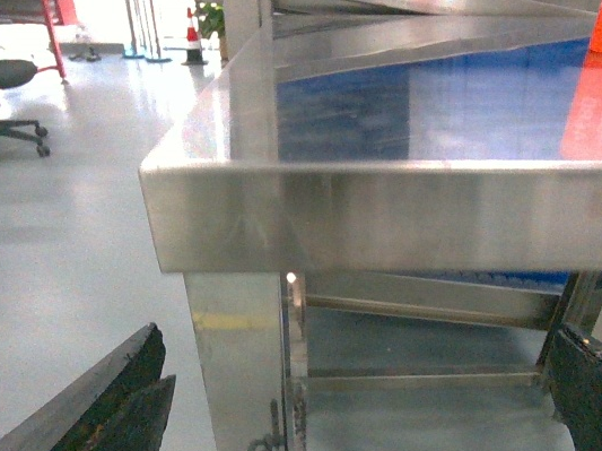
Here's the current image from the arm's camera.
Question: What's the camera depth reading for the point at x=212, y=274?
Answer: About 17.9 cm from the camera.

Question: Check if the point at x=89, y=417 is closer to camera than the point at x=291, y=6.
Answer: Yes.

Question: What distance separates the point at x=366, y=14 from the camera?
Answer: Close to 69.5 cm.

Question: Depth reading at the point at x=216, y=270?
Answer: About 16.9 cm.

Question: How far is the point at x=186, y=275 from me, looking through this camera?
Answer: The depth is 18.1 cm.

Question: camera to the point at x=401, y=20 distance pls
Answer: Close to 64.4 cm.

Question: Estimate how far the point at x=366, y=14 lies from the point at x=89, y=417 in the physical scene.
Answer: About 72.7 cm.

